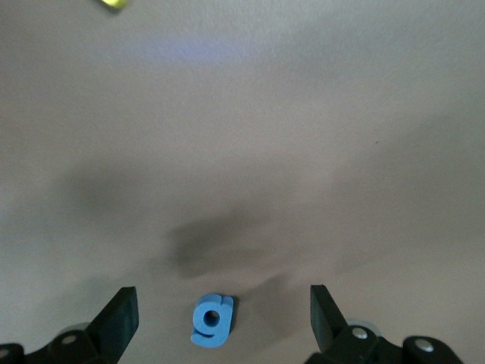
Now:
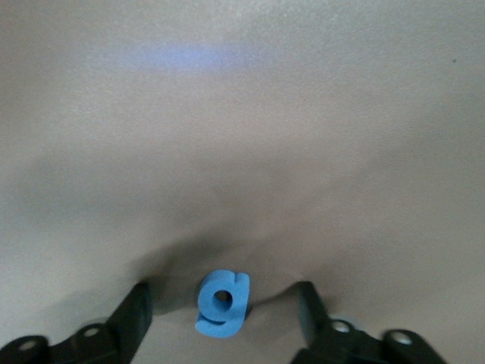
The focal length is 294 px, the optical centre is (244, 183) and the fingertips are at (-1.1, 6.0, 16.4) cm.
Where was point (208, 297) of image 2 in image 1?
[200, 315]
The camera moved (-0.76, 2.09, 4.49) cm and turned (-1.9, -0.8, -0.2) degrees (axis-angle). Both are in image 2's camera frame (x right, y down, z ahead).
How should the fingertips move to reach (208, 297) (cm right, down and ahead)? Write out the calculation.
In image 1: (200, 315)
Lens distortion: small
Without the rotation = (200, 315) rotated by (1.9, 0.8, 0.2) degrees = (204, 303)
Shift in y = 303 - 297 = 6 px, too small to triangulate
Depth ~ 13.7 cm
Right of the camera = (x - centre x) * depth / focal length = (208 - 244) * 13.7 / 294 = -1.7 cm
Down from the camera = (y - centre y) * depth / focal length = (297 - 183) * 13.7 / 294 = 5.3 cm
From the fingertips = (right, down, depth) - fingertips = (-1.7, 5.3, 13.7) - (-1.1, 6.0, 16.4) = (-0.6, -0.7, -2.7) cm
If I closed now, would that point be between the fingertips? maybe
